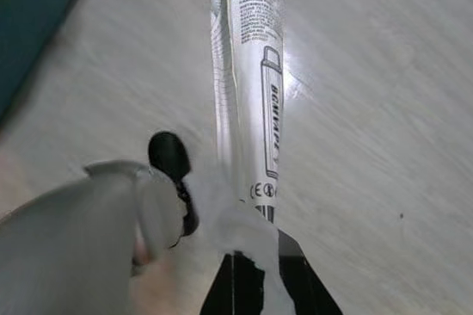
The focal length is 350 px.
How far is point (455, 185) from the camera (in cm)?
71.5
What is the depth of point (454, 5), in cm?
66.6
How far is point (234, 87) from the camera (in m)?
0.128
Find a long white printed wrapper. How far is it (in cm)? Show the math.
Pixel: (245, 15)
Opposite edges: (216, 106), (282, 105)
Size in the image = √((282 - 216)² + (106 - 105)²) = 66 px
Physical size ≈ 2.5 cm
Depth = focal length × physical size / size in the image = 350 × 2.5 / 66 = 13.3 cm
